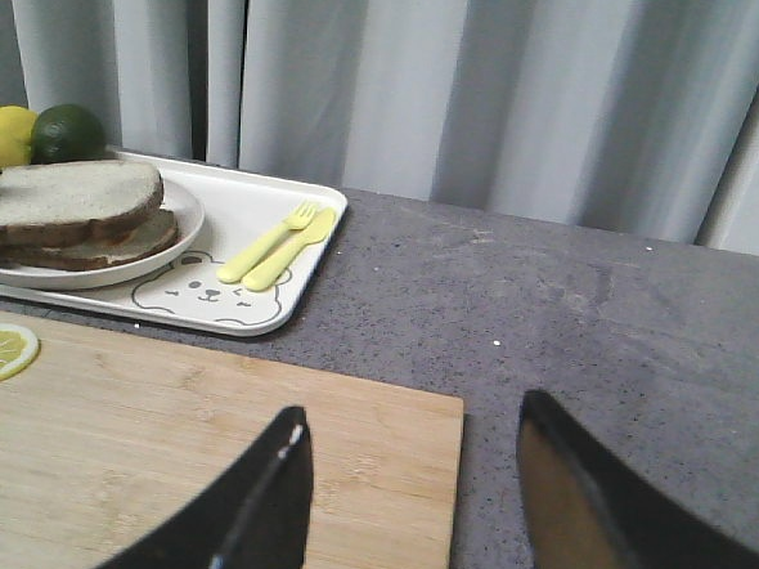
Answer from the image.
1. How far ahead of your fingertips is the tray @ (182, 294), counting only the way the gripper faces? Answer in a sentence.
Counting only the direction the gripper points, the tray @ (182, 294) is ahead of the jaw tips by 36.1cm.
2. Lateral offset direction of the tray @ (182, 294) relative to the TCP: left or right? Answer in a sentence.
The tray @ (182, 294) lies to the gripper's left.
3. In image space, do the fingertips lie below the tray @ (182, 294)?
Yes.
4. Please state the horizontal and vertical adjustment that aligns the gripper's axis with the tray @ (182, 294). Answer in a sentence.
The in-plane displacement from the gripper axis to the tray @ (182, 294) amounts to 18.2cm left and 12.0cm down.
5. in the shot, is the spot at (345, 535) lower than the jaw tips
Yes.
